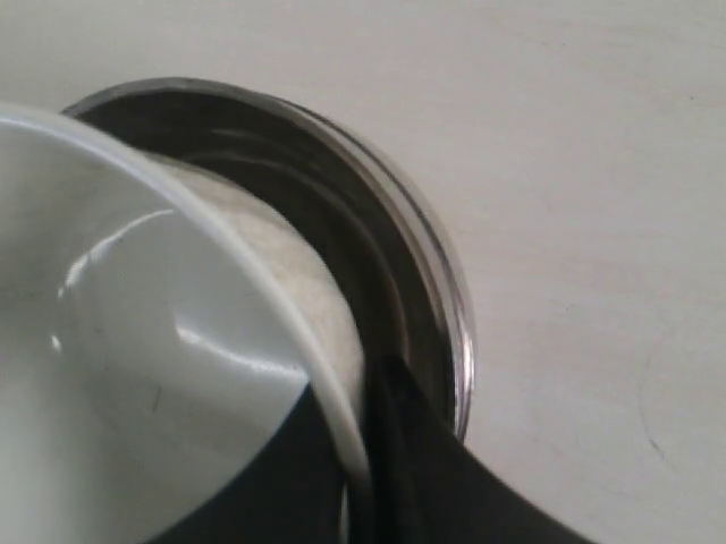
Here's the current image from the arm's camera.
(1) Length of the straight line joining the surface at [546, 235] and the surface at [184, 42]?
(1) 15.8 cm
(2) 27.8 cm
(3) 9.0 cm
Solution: 1
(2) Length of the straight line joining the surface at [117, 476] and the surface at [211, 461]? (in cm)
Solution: 2.5 cm
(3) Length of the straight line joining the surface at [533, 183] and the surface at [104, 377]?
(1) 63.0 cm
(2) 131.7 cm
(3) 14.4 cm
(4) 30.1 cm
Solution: 3
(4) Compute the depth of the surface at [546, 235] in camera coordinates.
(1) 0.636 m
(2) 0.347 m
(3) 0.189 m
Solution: 3
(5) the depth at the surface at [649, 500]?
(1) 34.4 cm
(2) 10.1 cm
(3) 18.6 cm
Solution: 3
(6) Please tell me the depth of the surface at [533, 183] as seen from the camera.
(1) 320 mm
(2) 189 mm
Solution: 2
